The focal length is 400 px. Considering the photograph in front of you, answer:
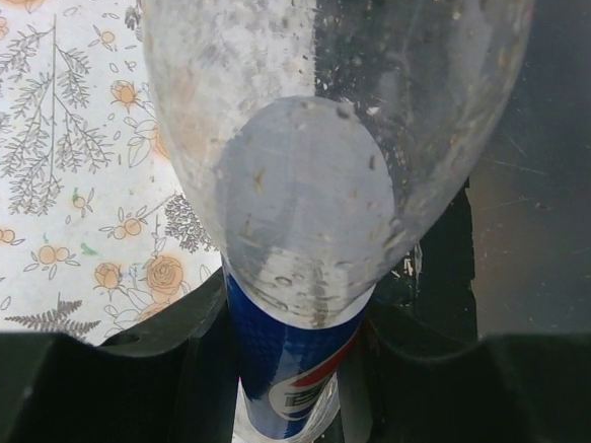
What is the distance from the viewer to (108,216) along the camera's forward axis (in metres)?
0.291

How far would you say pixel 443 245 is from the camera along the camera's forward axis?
344mm

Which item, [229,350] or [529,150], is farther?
[529,150]

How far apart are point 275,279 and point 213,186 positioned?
20mm

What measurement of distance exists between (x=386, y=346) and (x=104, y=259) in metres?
0.266

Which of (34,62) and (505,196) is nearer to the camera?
(34,62)

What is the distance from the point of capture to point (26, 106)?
0.947ft

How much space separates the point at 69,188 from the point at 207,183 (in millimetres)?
272

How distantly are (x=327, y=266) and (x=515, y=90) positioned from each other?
397 millimetres

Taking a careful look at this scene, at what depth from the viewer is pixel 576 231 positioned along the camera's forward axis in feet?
1.232

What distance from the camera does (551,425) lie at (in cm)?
2.9

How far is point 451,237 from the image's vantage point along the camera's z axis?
34.7 cm

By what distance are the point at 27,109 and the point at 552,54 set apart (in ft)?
1.566

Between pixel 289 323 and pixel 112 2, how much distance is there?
1.098 feet

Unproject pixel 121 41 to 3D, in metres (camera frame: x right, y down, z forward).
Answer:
(-0.138, -0.142, 0.309)

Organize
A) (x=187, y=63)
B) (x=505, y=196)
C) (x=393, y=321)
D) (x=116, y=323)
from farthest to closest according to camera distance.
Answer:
(x=505, y=196)
(x=116, y=323)
(x=393, y=321)
(x=187, y=63)

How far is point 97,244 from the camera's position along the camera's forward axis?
28.7cm

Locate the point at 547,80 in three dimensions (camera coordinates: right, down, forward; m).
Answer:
(0.250, -0.140, 0.390)

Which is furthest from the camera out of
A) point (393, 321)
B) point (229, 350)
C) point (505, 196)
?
point (505, 196)

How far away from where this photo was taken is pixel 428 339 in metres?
0.076

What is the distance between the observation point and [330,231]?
62mm

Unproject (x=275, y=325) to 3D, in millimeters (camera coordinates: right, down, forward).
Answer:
(-4, 22, 83)
